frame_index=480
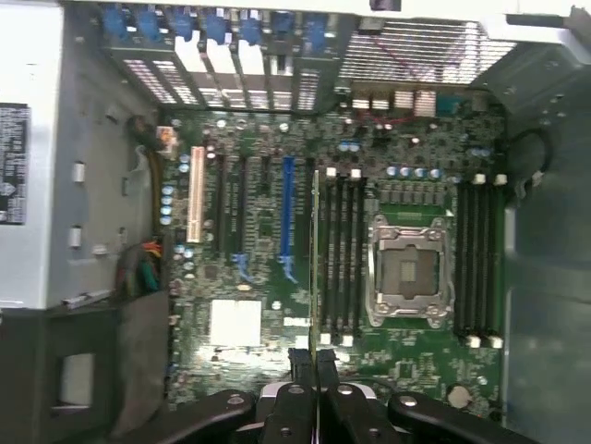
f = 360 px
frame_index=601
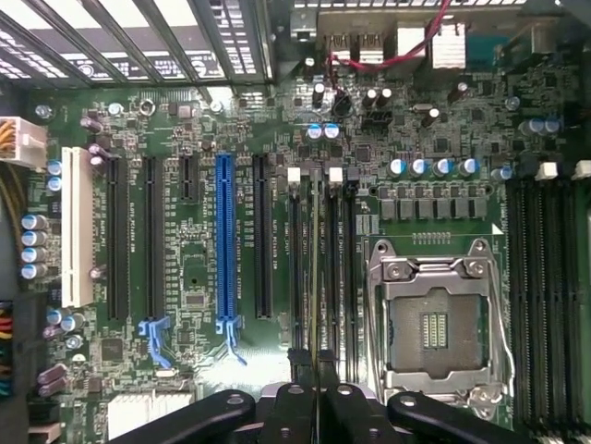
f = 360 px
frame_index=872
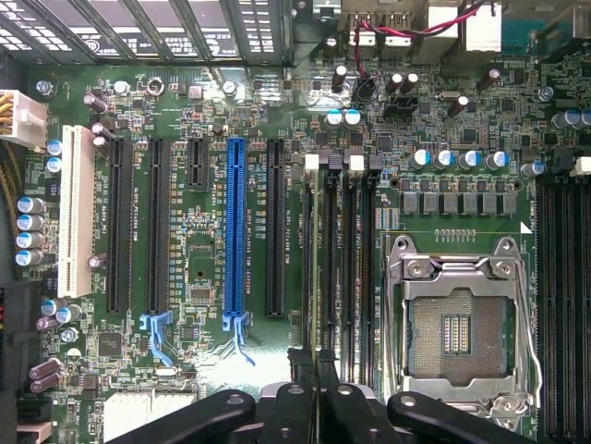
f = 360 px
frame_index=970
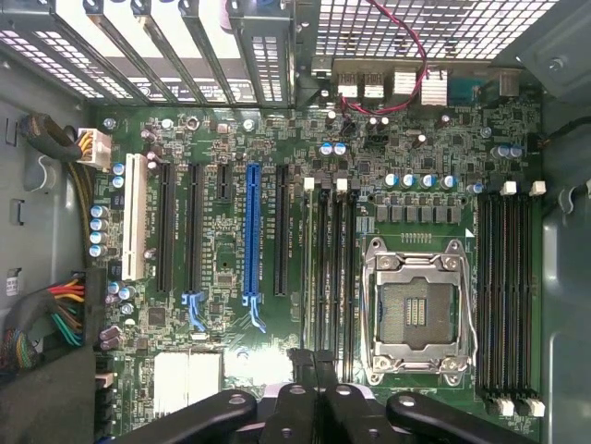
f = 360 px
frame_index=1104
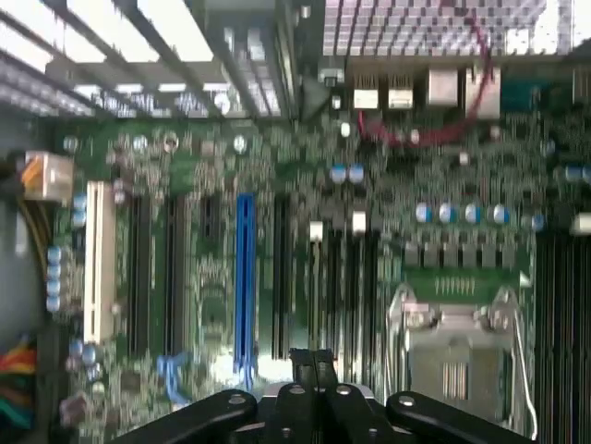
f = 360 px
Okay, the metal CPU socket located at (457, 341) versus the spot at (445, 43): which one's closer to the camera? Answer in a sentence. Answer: Comparing how far the metal CPU socket located at (457, 341) and the spot at (445, 43) are from the camera, the nearer is the spot at (445, 43).
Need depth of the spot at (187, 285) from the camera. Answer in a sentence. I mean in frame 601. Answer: The spot at (187, 285) lies at roughly 20.6 cm from the camera.
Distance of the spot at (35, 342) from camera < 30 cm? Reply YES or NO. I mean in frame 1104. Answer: YES.
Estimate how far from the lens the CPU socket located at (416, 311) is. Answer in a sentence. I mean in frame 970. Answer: Measured from the camera, the CPU socket located at (416, 311) is 25.4 cm away.
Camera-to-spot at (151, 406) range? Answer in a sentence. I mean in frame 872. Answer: The depth at the spot at (151, 406) is 18.2 cm.
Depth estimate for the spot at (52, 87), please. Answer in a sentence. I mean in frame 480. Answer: As far as I can tell, the spot at (52, 87) is 19.3 cm from the camera.
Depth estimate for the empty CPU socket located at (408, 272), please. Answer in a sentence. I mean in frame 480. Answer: Relative to the camera, the empty CPU socket located at (408, 272) sits at a depth of 33.7 cm.
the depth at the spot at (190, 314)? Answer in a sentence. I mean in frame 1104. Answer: The picture puts the spot at (190, 314) at a depth of 20.7 cm.
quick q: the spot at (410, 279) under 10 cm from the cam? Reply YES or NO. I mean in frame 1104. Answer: NO.
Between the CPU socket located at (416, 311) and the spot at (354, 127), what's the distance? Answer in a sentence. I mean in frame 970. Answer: The distance of the CPU socket located at (416, 311) from the spot at (354, 127) is about 13.4 cm.
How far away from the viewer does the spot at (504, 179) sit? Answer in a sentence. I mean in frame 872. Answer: The range from the camera to the spot at (504, 179) is 19.4 cm.
